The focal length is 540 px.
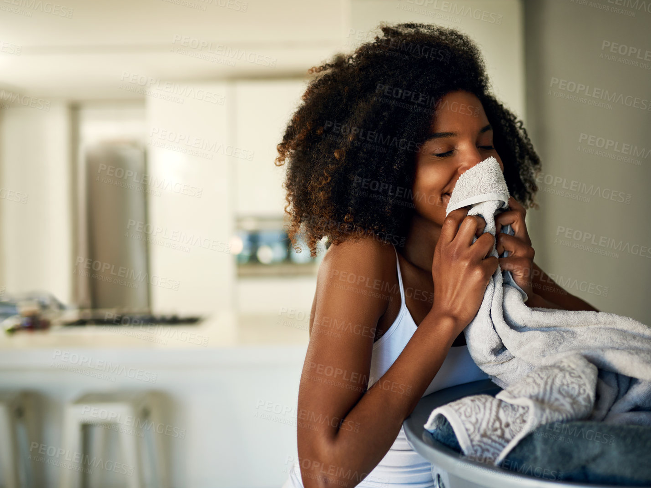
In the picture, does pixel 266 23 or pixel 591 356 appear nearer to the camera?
pixel 591 356

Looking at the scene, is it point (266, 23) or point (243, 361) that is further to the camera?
point (266, 23)

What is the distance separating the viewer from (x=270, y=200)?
4.26 m

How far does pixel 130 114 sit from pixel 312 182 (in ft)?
14.7

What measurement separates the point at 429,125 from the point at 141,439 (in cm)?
178

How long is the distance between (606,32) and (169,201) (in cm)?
342

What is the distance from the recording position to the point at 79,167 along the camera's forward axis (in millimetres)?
4814

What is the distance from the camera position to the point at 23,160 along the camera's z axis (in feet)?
15.8

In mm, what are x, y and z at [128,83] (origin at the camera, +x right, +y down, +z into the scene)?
(-1613, -1317, 4507)

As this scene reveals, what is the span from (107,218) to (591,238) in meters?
4.06

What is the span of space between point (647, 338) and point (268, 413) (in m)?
1.89

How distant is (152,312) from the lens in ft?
10.2

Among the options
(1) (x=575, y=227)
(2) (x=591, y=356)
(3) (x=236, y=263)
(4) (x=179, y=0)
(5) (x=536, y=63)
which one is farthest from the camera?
(3) (x=236, y=263)

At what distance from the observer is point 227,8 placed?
320 centimetres

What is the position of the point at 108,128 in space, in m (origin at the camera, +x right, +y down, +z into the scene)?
(-1.95, -1.04, 4.97)

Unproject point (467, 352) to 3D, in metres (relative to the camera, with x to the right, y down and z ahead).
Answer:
(0.23, 0.18, 0.89)

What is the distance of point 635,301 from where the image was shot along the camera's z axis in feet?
4.63

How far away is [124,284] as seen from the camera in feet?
15.9

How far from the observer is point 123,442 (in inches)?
82.6

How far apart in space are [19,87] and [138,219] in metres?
1.44

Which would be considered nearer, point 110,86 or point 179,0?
point 179,0

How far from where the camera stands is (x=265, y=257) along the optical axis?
4282 millimetres

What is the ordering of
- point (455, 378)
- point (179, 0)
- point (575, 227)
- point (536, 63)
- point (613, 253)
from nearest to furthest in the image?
point (455, 378) < point (613, 253) < point (575, 227) < point (536, 63) < point (179, 0)
